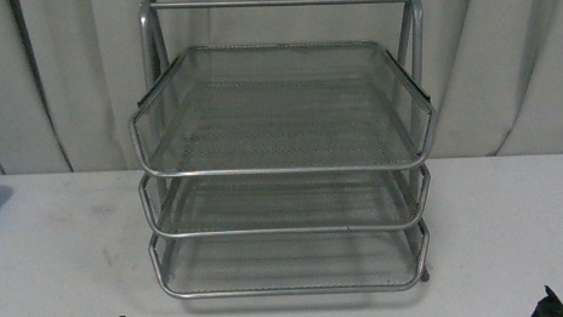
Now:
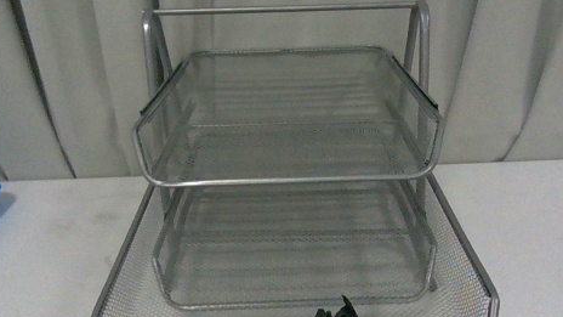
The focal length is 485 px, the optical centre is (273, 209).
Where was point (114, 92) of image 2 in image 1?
[112, 86]
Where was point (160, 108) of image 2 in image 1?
[157, 100]
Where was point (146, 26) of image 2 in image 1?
[143, 19]
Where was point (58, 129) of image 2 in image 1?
[56, 123]
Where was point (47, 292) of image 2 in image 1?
[46, 282]
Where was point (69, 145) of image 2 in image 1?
[67, 139]
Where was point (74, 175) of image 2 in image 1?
[71, 169]
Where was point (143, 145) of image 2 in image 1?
[140, 136]
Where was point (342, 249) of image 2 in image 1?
[337, 241]
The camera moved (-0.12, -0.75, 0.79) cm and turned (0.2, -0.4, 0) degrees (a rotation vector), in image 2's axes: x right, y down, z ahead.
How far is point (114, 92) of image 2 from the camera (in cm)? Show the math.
Same point in image 1: (112, 86)
Lens distortion: small
Corrected for the turn = (112, 86) rotated by (-0.2, 0.4, 0) degrees = (116, 88)
Disparity in y = 88 - 92 = -4 px, too small to triangulate
Depth ~ 65.6 cm
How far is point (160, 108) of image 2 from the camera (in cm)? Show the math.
Same point in image 1: (157, 100)
Lens distortion: small
Corrected for the turn = (157, 100) rotated by (-0.2, 0.4, 0) degrees = (161, 102)
Disparity in y = 102 - 108 = -6 px, too small to triangulate
Depth ~ 47.6 cm
